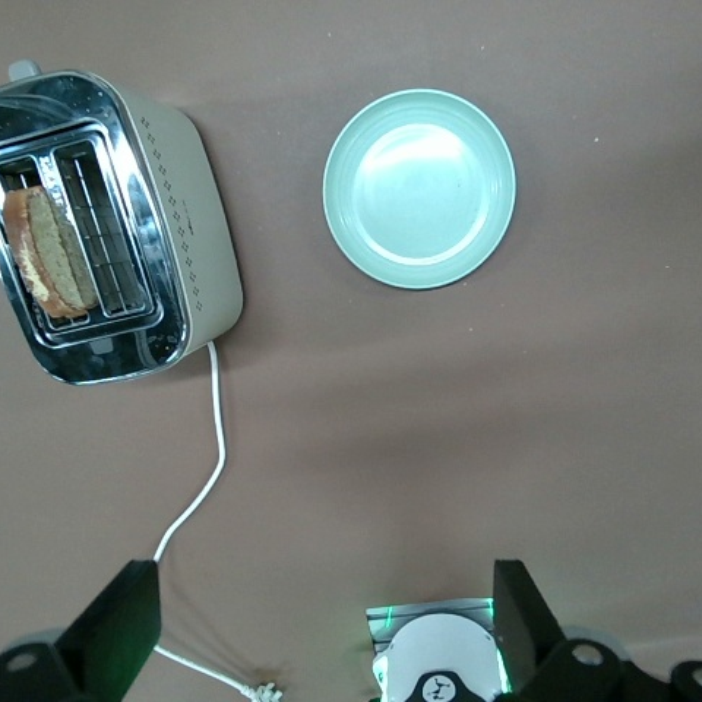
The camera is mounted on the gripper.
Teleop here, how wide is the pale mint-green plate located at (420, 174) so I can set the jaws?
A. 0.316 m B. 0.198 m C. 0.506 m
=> B. 0.198 m
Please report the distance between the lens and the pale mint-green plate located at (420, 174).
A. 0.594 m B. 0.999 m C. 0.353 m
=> A. 0.594 m
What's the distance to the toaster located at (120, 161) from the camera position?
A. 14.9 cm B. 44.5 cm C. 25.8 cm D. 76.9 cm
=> B. 44.5 cm
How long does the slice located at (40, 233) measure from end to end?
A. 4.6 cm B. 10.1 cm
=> B. 10.1 cm
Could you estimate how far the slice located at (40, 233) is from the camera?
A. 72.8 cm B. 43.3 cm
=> B. 43.3 cm
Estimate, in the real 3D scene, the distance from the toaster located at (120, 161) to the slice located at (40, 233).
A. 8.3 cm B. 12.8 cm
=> A. 8.3 cm
